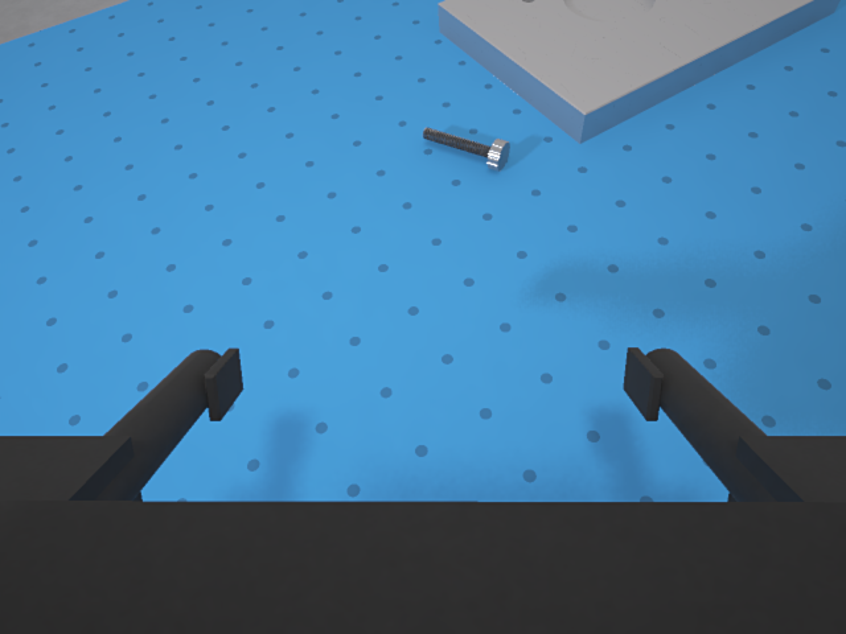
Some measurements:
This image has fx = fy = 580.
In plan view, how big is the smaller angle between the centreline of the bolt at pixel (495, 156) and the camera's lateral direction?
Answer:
approximately 30°
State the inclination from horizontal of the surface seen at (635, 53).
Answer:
approximately 0°
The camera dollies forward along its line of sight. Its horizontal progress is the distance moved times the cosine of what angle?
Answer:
approximately 56°
